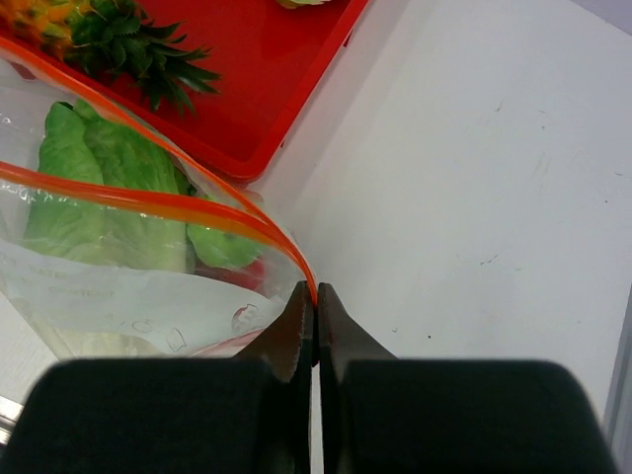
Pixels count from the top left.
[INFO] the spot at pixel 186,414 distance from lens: 3 cm
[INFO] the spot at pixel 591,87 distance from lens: 49 cm
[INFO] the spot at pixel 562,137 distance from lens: 47 cm
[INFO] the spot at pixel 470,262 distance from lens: 41 cm
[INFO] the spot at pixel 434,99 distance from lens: 44 cm
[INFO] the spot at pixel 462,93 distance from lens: 45 cm
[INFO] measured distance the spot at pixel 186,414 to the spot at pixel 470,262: 41 cm
